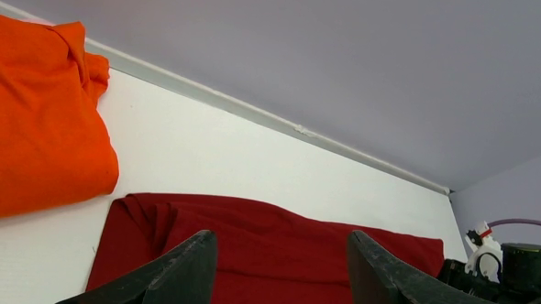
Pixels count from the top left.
(1) Which lateral side of the fingertips, as seen in the photo, is the red t-shirt at 275,272 on?
Solution: left
(2) Would the gripper's fingertips be past the red t-shirt at 275,272 after a 0.07 m push forward?
Solution: nope
(3) To get the orange t-shirt at 46,125 onto the red t-shirt at 275,272, is the required image direction down or up?
Solution: down
(4) Would a robot that picked up the orange t-shirt at 46,125 and carried it to the red t-shirt at 275,272 need to move it farther from the camera or closer to the camera?
Solution: farther
(5) Name the horizontal direction in the image that the orange t-shirt at 46,125 should be moved to align with the gripper.
Solution: right
